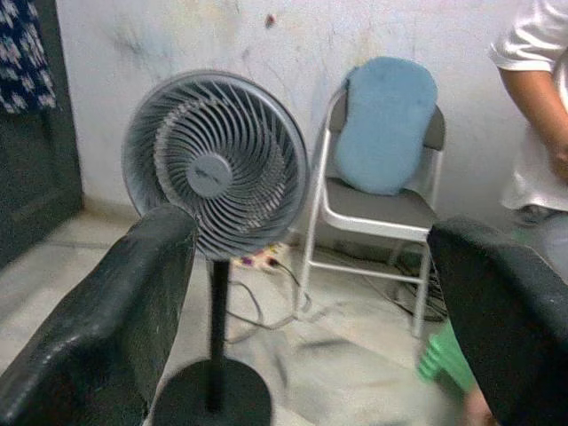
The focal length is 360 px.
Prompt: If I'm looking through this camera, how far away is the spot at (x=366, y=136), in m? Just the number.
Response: 1.196

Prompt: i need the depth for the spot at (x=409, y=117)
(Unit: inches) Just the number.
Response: 46.5

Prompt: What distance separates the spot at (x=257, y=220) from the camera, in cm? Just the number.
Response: 51.1

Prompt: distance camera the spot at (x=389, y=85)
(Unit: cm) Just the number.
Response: 117.5

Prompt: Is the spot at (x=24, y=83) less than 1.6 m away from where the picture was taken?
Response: Yes

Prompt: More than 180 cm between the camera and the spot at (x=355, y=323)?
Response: No

